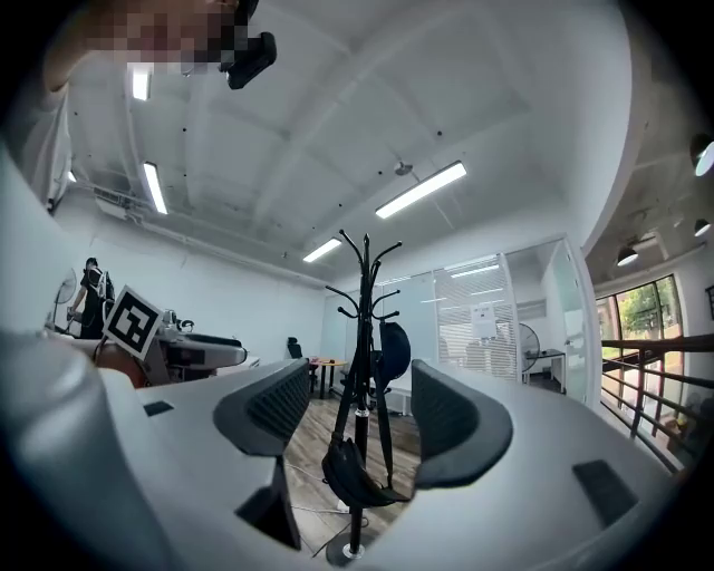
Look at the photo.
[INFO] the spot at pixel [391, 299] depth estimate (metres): 3.3
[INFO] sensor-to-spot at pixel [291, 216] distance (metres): 3.7
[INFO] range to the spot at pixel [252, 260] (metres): 3.8
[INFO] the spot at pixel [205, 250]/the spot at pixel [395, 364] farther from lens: spot at pixel [205, 250]
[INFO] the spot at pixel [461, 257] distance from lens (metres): 2.5
